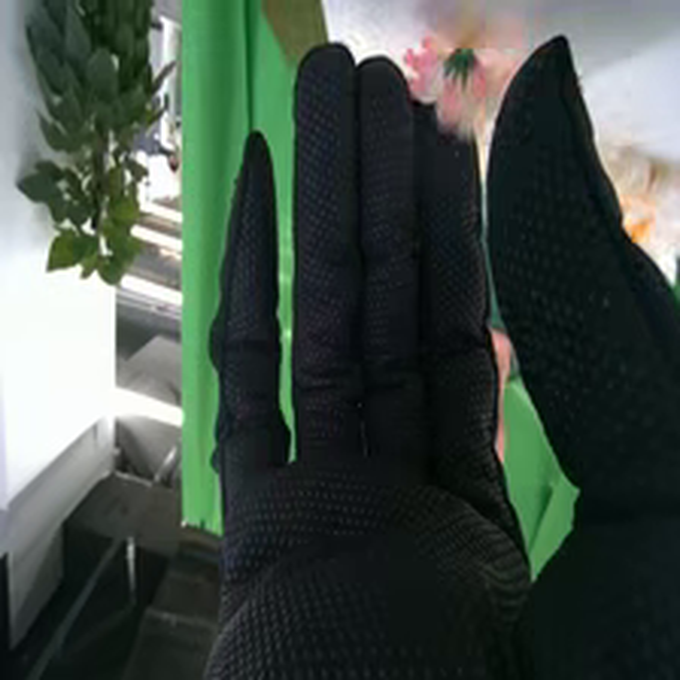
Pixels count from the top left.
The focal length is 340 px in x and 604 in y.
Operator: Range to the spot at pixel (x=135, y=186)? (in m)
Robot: 2.45 m.
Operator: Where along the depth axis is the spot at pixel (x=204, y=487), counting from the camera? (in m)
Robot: About 1.45 m from the camera.
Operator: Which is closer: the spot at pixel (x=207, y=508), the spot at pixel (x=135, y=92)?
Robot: The spot at pixel (x=207, y=508) is nearer.
